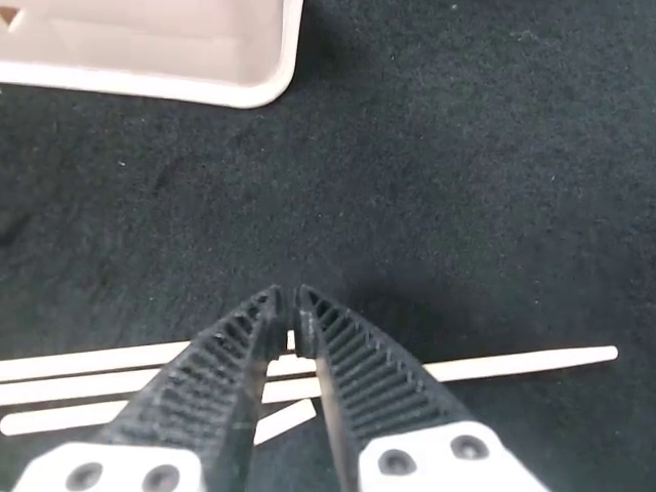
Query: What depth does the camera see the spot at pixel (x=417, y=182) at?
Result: ~16.6 centimeters
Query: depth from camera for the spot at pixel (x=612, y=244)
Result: ~16.2 centimeters
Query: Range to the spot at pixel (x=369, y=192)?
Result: ~16.5 centimeters
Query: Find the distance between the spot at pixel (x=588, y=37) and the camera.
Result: ~18.2 centimeters
